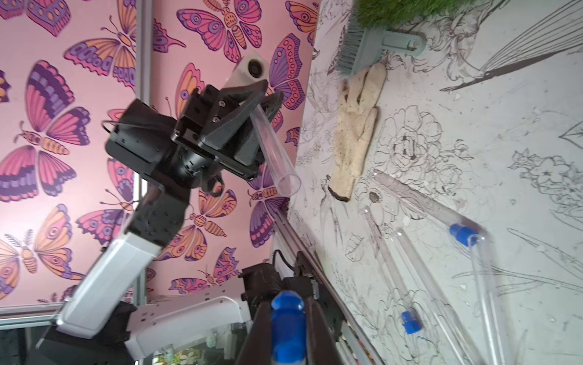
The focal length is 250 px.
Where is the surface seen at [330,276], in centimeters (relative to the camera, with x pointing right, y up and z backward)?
(7.4, -16.7, -47.8)

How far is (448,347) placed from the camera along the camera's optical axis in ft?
0.850

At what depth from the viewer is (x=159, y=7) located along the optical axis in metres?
0.557

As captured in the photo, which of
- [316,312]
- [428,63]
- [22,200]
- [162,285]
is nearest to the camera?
[316,312]

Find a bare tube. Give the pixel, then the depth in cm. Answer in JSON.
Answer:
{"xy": [275, 151], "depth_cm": 18.8}

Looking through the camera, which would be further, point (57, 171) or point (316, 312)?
point (57, 171)

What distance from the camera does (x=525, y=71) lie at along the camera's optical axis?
0.208 m

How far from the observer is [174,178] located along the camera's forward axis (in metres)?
0.329

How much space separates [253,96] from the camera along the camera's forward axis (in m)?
0.221

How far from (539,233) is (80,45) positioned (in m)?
0.807

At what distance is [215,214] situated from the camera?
74.2cm

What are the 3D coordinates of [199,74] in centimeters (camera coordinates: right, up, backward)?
(-23.5, 25.6, -62.1)

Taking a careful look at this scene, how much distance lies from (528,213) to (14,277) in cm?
101.0

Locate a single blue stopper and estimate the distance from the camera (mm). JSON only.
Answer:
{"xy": [288, 328], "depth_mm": 84}

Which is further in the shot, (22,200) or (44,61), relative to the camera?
(22,200)

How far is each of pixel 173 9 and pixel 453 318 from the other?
0.738 metres

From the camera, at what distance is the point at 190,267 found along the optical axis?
0.763 m

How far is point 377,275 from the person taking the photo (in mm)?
358

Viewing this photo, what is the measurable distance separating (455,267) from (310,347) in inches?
9.66
